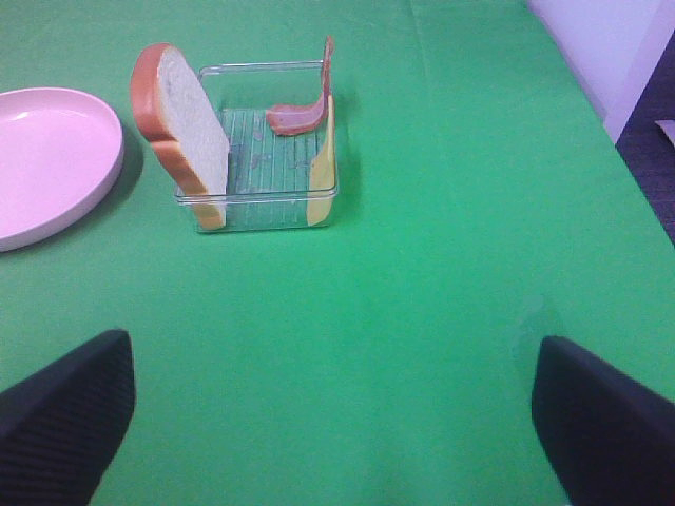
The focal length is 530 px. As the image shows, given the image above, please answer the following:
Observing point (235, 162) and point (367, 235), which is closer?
point (367, 235)

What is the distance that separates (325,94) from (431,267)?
210mm

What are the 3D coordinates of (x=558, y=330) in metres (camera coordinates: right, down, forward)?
(0.162, 0.070, 0.390)

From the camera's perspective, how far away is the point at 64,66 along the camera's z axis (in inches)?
24.58

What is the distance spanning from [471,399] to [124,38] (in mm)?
588

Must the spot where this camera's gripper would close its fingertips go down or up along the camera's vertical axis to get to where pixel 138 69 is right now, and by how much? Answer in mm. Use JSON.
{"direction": "up", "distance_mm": 151}

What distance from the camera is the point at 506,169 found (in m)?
0.50

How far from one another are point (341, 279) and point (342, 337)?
5.2 centimetres

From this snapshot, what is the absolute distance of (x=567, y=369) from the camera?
107 mm

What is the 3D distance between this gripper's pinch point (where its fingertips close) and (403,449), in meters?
0.24

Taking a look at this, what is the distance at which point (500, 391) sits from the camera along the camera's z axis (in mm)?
361

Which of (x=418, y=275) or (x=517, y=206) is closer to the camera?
(x=418, y=275)

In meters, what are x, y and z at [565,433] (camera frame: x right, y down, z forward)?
(0.046, 0.040, 0.108)

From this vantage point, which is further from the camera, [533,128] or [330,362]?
[533,128]

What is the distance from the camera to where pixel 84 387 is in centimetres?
9.6

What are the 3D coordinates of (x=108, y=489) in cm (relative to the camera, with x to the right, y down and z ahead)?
(-14.1, 15.6, 32.7)

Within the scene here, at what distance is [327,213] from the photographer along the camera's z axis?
448 mm

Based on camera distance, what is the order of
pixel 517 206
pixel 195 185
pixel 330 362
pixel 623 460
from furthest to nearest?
pixel 517 206 > pixel 195 185 > pixel 330 362 > pixel 623 460

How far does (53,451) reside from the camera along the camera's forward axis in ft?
0.29

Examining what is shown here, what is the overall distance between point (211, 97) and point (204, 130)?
0.462 ft

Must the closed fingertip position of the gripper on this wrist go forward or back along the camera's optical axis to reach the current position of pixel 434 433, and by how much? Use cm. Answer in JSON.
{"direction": "forward", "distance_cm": 22.3}

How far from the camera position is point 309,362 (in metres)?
0.38

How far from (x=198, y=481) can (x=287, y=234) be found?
0.664 ft

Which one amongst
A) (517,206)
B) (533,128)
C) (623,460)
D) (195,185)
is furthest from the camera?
(533,128)

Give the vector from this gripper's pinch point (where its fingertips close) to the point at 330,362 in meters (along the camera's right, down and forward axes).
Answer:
(-0.005, 0.060, 0.257)

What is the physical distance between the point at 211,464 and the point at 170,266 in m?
0.17

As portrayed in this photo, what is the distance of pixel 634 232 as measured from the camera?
447mm
